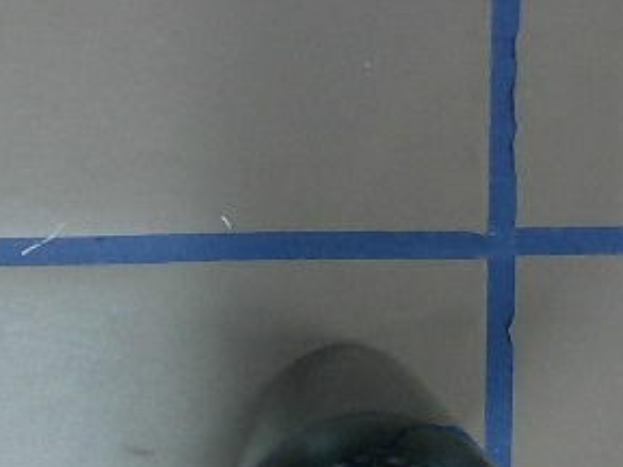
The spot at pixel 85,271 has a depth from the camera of 0.356 metres.
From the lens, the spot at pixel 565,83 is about 0.356 metres away.
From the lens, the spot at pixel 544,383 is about 0.358 metres away.
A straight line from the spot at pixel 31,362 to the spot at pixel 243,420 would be 0.079 metres long.
